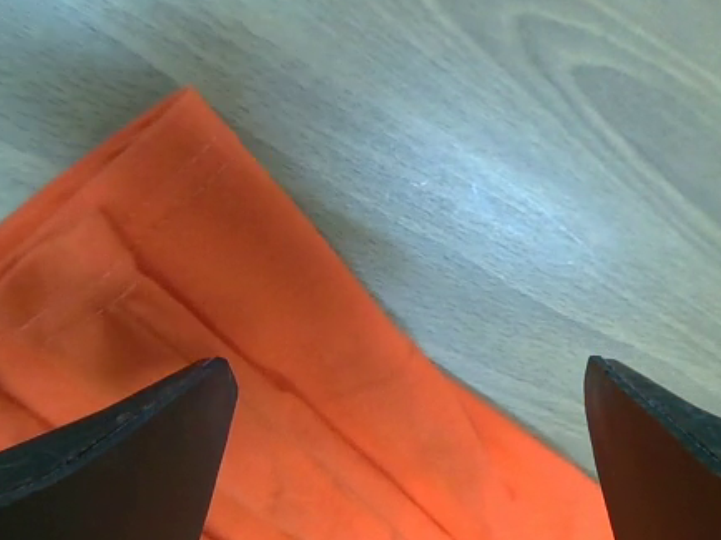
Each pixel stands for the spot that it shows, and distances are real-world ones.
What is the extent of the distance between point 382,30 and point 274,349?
90 mm

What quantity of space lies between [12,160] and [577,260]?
0.159m

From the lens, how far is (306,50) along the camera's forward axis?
168mm

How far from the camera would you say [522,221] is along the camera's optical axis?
19.8cm

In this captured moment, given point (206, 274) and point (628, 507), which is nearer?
point (628, 507)

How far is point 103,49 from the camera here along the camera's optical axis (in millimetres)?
156

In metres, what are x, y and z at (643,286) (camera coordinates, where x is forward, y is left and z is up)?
(0.217, -0.099, -0.006)

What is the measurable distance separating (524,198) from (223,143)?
3.48 inches

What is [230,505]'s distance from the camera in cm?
19.4

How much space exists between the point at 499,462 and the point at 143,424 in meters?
0.147

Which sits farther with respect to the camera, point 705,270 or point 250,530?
point 705,270

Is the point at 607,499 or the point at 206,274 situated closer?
the point at 607,499

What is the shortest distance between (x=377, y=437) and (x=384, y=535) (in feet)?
0.128

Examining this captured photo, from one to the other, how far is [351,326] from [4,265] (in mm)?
87

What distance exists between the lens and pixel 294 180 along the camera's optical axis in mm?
176

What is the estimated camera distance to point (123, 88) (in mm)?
159

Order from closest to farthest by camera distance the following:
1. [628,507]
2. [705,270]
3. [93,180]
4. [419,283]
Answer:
[628,507], [93,180], [419,283], [705,270]

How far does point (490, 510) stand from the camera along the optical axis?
22.7cm

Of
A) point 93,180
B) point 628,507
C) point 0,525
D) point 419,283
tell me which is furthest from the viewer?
point 419,283

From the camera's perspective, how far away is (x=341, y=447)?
0.202 m

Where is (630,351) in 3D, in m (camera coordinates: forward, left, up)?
(0.224, -0.097, -0.029)

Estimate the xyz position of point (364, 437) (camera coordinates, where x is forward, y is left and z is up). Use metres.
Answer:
(0.203, -0.002, -0.053)

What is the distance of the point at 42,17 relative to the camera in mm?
152
